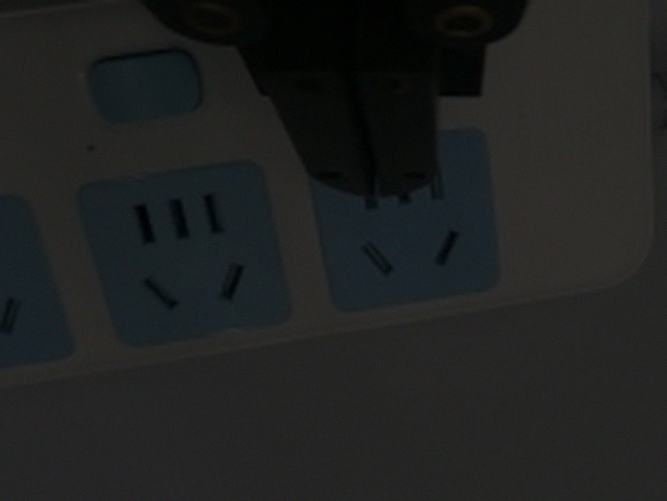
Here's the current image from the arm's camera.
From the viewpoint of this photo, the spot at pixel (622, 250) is 14.2 cm away.
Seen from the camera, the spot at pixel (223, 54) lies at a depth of 13.0 cm.
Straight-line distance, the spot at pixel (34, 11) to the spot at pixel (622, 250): 11.8 cm.
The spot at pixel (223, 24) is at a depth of 7.1 cm.
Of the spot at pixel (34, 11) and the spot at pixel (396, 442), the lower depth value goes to the spot at pixel (34, 11).
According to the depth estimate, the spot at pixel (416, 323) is 18.2 cm from the camera.
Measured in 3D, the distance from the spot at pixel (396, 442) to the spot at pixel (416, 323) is 3.6 cm.
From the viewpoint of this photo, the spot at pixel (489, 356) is 18.5 cm away.
